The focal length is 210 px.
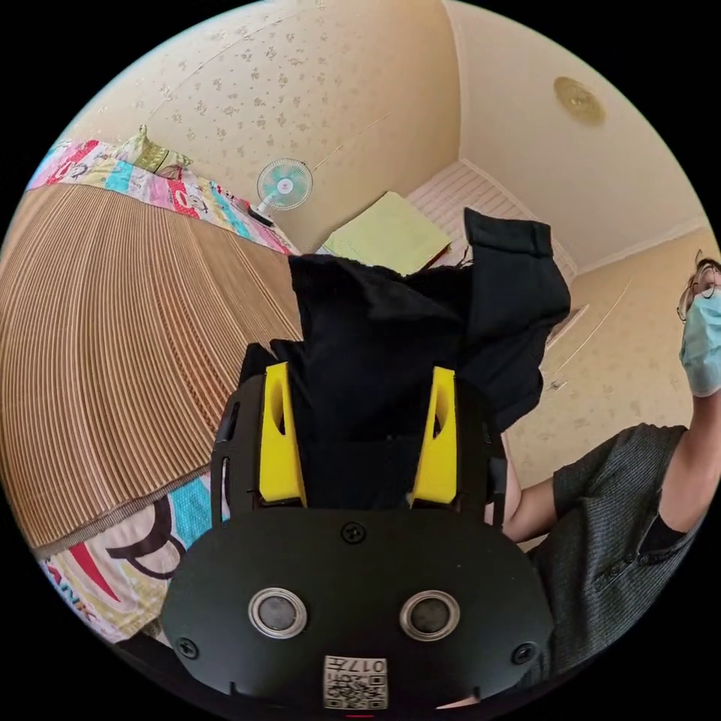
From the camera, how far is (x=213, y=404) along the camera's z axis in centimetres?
35.2

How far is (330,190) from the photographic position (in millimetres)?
1914

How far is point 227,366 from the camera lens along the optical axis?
435mm

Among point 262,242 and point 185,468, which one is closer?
point 185,468

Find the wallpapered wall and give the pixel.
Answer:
(300, 82)

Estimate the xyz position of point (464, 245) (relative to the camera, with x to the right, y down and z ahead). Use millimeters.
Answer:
(1418, -1726, 2456)

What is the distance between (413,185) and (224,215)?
2.91 metres

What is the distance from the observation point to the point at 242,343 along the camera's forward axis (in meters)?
0.53

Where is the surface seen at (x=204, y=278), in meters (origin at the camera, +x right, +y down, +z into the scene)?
(-0.523, -0.300, 0.544)

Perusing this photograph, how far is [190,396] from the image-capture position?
319 millimetres

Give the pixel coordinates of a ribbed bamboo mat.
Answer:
(113,339)

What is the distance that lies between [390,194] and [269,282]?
2.69 meters

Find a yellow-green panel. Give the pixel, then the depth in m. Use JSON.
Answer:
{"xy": [387, 234], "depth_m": 2.481}

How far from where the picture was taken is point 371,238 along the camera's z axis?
8.248ft

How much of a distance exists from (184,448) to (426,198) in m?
3.85

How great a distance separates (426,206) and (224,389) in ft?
11.83

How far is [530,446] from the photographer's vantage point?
3.279ft

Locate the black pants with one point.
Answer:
(420, 330)

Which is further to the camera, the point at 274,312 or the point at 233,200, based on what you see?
the point at 233,200

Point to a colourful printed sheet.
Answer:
(134, 556)

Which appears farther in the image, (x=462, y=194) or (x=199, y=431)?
(x=462, y=194)

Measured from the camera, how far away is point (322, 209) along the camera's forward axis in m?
2.11
